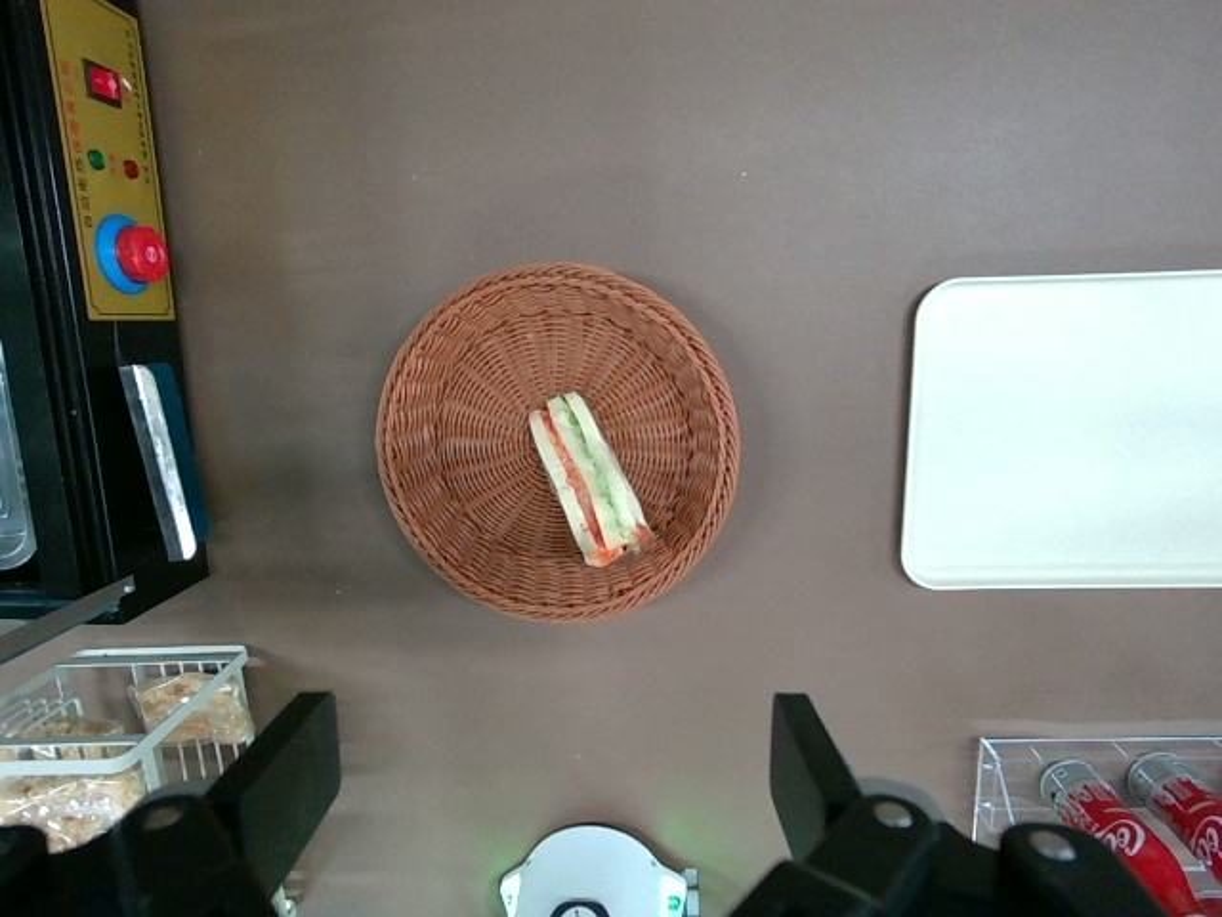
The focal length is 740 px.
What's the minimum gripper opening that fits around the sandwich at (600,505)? 55 mm
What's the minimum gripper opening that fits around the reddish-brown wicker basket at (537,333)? 292 mm
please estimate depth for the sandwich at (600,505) 553 mm
